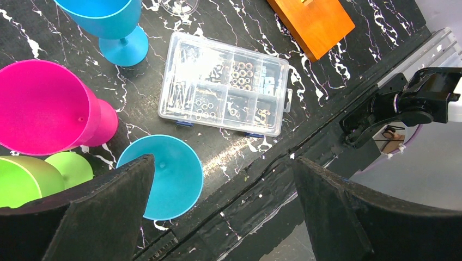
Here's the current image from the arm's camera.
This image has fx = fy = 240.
[request] Looking at the picture, would you say the pink cup near (56, 119) is left or right of the blue cup near (178, 176)?
[reply] left
[request] Determine whether the blue cup near (178, 176) is down or up from the pink cup near (56, 119) in the image.
[reply] down
